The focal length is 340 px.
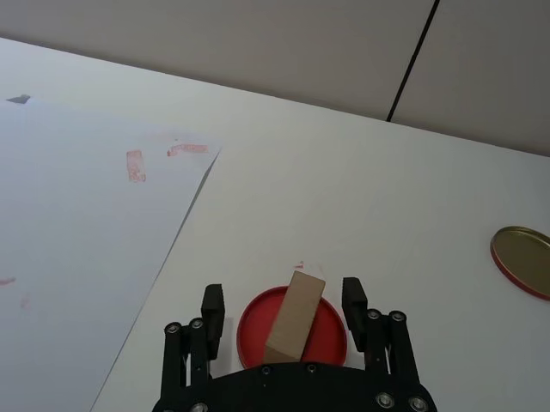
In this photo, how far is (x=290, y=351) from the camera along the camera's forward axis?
0.162 m

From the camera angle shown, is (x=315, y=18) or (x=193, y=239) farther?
(x=315, y=18)

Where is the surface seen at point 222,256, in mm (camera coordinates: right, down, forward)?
(-39, 36, 241)

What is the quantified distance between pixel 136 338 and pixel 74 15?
0.391 m

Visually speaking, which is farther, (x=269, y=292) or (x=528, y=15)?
(x=528, y=15)

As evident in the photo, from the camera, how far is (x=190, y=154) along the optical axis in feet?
0.998

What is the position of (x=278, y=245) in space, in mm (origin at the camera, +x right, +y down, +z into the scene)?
(1, 29, 254)

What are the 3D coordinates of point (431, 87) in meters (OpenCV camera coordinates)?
(0.177, -0.136, 0.382)

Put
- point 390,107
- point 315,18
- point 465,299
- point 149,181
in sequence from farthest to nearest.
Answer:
point 390,107, point 315,18, point 149,181, point 465,299

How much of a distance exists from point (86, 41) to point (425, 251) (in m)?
0.448

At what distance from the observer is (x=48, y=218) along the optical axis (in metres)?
0.241

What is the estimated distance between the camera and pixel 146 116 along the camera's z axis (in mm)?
330

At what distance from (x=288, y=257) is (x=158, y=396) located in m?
0.118

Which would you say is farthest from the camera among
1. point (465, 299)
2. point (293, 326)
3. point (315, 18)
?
point (315, 18)

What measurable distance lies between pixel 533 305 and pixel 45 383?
1.050 ft

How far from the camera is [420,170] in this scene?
339 millimetres

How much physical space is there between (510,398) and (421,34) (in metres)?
0.332

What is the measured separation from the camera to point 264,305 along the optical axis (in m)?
0.208

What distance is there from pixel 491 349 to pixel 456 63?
29.2cm

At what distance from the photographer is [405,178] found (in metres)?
0.329

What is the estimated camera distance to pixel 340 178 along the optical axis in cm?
31.4

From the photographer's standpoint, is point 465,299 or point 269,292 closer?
point 269,292

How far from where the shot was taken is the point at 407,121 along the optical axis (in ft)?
1.355
